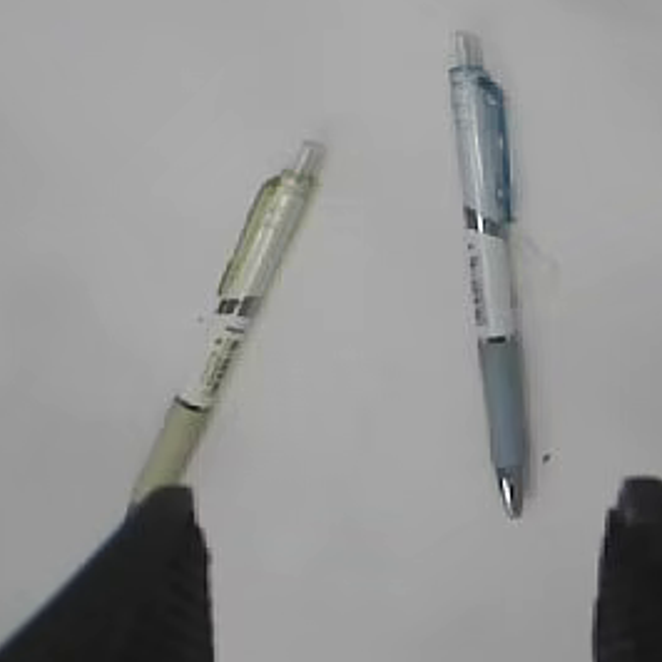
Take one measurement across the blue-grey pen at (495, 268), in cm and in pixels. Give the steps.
Real size ≈ 14.9 cm
Edges: (471, 34), (521, 515)
Apparent size = √((521 - 471)² + (515 - 34)²) = 484 px
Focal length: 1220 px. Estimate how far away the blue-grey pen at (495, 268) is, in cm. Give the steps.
Distance = focal length · real size / apparent size = 1220 · 14.9 / 484 = 37.6 cm
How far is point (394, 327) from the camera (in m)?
0.391
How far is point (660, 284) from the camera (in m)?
0.366
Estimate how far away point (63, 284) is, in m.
0.426
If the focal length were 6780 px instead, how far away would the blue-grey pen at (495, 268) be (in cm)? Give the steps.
Distance = focal length · real size / apparent size = 6780 · 14.9 / 484 = 208.7 cm
